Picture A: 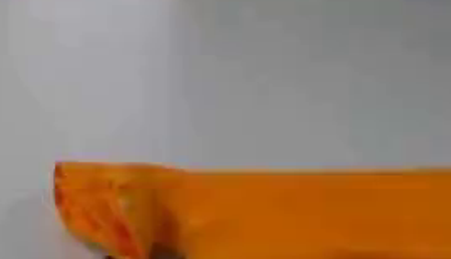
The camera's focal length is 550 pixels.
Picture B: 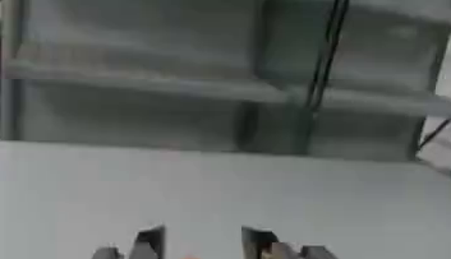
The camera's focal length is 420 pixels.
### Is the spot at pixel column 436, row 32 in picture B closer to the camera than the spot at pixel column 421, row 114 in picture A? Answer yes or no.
No.

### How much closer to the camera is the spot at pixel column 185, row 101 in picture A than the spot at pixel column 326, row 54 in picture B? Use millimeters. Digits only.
988

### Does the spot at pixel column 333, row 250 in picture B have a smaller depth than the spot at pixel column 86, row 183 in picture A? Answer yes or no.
No.

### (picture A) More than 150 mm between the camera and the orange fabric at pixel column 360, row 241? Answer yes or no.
Yes.

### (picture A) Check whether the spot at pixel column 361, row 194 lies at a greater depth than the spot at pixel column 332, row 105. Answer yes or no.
No.

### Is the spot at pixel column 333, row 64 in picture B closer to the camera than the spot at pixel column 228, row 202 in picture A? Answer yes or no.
No.

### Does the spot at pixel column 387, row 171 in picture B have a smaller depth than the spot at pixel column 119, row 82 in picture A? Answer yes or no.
No.

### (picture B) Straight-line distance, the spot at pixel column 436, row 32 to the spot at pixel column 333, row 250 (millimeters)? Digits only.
1498

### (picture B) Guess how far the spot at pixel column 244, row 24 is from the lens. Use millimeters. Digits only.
1715

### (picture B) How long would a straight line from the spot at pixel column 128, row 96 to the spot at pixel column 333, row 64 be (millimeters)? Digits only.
775

